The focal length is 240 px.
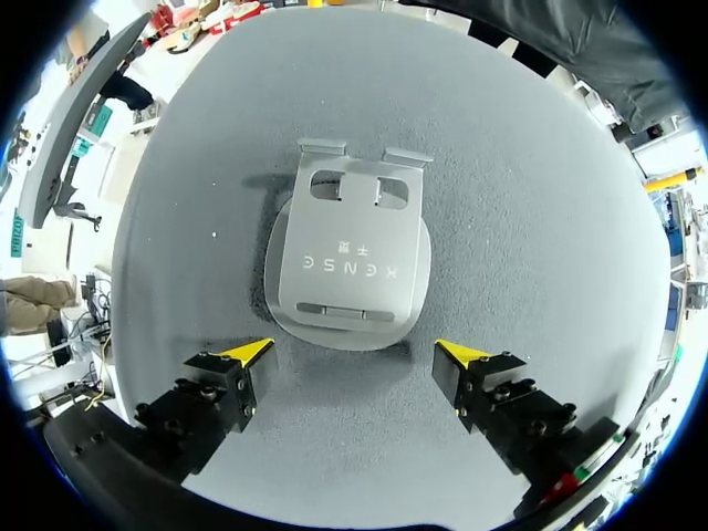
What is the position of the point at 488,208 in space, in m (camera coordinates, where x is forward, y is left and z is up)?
(0.123, -0.080, 0.031)

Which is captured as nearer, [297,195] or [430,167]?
[297,195]

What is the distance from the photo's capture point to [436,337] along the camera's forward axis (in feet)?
0.385

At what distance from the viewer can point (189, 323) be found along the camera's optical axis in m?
0.109

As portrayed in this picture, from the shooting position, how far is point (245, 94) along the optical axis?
0.387 feet

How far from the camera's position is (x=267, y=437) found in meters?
0.109

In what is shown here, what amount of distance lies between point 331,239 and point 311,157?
0.130 feet

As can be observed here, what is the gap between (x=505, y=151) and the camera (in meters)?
0.126

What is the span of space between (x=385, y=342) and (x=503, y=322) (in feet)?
0.250

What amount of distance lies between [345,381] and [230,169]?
5.35 inches

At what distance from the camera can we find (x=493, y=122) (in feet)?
0.416

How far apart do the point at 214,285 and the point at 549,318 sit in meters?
0.220

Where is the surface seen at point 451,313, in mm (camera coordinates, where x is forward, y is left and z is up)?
(118, -53, -29)

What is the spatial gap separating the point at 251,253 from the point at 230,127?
8.5 centimetres

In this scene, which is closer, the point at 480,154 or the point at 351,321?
the point at 351,321

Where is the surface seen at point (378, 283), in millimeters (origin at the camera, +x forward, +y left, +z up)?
(99, -10, -10)

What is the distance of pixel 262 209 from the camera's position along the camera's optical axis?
0.116 metres

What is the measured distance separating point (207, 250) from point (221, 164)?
52 millimetres

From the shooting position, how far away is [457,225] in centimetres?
12.1

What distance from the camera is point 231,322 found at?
0.111 meters

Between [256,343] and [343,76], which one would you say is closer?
[256,343]
